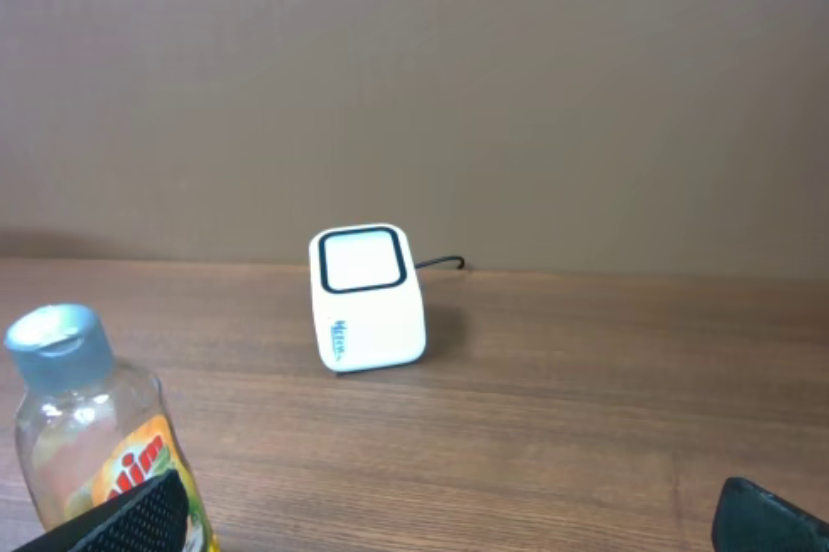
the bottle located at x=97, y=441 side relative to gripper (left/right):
Left
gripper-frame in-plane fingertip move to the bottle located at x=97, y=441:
Left 5.5 in, then down 2.6 in
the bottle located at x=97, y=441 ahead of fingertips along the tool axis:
3.9 in
